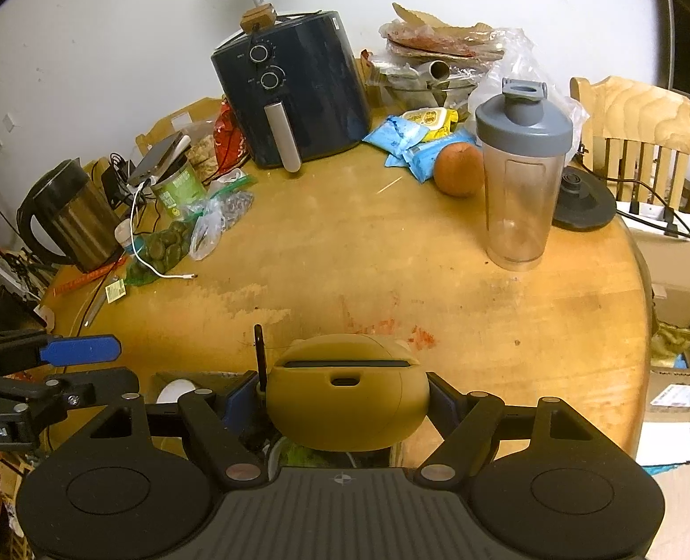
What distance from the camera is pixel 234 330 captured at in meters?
0.391

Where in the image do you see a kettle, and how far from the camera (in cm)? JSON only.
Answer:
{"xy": [71, 216], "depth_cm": 52.2}

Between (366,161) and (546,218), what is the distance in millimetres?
371

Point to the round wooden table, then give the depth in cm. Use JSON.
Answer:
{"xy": [345, 255], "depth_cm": 42.7}

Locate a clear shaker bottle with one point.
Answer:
(520,180)

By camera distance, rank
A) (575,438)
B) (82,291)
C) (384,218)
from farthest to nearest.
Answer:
(82,291), (384,218), (575,438)

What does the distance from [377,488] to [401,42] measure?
612 millimetres

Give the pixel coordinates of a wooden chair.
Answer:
(633, 123)

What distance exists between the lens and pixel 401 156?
534 mm

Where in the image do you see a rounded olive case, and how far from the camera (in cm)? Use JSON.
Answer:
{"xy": [347, 388], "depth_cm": 11.1}

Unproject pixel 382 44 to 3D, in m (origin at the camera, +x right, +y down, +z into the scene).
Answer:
(0.099, -0.615, 0.706)

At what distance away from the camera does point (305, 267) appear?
0.432 m

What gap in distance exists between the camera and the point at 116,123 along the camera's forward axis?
2.948 feet

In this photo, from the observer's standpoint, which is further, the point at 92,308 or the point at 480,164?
the point at 92,308

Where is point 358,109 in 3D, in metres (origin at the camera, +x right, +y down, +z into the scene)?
(0.027, -0.333, 0.589)

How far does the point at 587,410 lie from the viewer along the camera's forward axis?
0.723 feet

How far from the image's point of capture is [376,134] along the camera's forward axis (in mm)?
591

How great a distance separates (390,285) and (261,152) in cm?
42.7

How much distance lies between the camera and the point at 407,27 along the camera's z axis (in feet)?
1.466

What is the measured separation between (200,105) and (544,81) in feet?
3.005

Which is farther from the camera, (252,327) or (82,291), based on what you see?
(82,291)

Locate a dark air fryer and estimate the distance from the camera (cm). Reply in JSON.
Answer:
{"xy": [296, 83], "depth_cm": 50.6}

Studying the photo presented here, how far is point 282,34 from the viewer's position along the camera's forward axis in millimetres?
438
